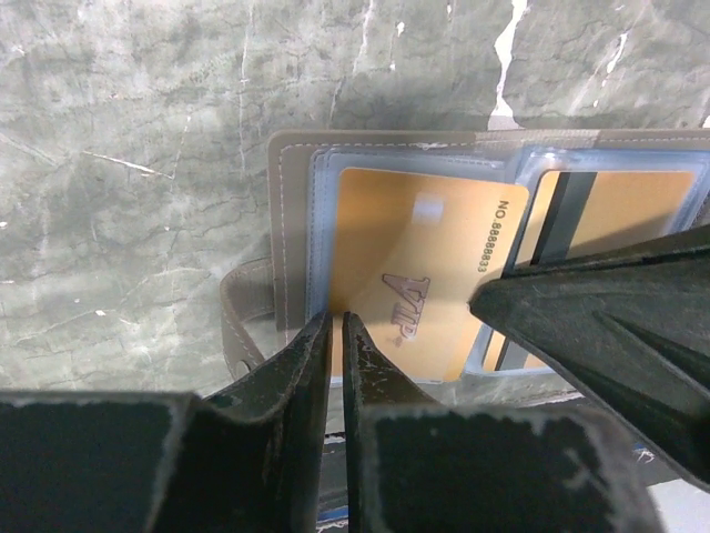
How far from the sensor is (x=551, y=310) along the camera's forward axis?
12.9 cm

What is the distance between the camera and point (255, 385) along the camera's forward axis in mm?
83

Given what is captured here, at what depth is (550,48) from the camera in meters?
0.122

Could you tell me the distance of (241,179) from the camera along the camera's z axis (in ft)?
0.403

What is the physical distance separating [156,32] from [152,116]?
0.063ft

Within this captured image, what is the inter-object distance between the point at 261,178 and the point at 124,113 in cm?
3.7

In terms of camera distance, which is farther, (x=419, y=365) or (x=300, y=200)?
(x=419, y=365)

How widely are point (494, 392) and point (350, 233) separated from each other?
0.122 m

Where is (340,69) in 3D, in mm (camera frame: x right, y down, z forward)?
(-4, -52, 113)

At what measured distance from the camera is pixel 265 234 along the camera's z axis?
13.4 centimetres

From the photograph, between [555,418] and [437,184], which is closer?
[555,418]

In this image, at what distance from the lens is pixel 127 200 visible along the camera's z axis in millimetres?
119

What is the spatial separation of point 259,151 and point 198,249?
3.6cm

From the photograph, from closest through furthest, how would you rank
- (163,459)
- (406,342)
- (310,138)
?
(163,459)
(310,138)
(406,342)

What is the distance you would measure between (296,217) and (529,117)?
77 millimetres

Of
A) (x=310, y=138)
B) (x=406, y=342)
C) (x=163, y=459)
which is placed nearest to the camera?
(x=163, y=459)

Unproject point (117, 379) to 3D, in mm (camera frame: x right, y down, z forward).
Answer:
(-83, 39, 152)

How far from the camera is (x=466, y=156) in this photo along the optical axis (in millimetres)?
124

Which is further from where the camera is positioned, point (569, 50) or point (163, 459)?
point (569, 50)

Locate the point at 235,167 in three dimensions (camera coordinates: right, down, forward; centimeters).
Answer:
(-3.3, -2.8, 12.1)

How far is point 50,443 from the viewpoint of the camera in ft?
0.096

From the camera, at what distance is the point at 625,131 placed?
140mm

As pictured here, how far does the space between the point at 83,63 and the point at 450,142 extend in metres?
0.095
